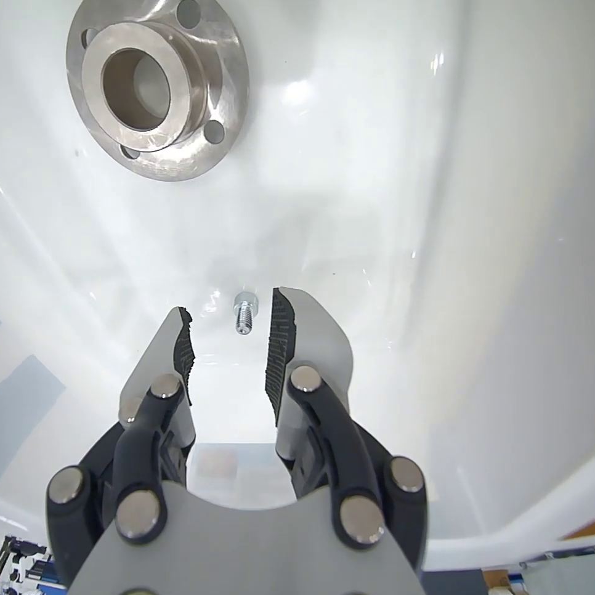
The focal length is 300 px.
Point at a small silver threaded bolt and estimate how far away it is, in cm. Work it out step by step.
Location: (243, 314)
Edges: (245, 291), (245, 334)
Apparent size = 334 − 291 = 43 px
Real size ≈ 2.2 cm
Depth = focal length × real size ÷ apparent size = 300 × 2.2 ÷ 43 = 15.3 cm
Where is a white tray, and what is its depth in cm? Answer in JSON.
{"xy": [489, 246], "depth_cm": 12.2}
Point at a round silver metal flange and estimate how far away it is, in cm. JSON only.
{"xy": [157, 86], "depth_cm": 8.7}
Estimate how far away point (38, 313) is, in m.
0.171
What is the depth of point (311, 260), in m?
0.135
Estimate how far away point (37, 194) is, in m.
0.123
